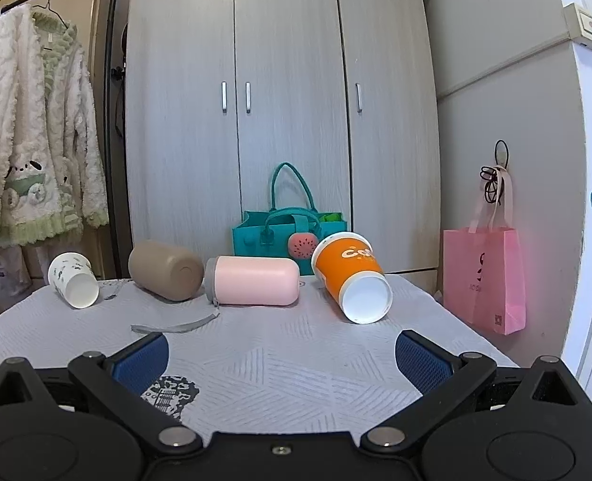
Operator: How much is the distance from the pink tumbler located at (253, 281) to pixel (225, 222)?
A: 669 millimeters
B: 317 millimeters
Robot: A
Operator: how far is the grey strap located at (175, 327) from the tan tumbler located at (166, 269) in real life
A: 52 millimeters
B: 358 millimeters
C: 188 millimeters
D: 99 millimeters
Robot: D
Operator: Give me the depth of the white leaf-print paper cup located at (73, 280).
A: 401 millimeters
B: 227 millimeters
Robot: A
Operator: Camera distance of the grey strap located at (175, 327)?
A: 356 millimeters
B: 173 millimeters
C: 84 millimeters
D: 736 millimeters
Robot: A
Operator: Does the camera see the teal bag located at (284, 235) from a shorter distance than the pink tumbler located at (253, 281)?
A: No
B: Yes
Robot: A
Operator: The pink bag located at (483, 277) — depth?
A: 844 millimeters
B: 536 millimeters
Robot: A
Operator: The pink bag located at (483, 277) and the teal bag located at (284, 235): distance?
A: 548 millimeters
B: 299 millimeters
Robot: A
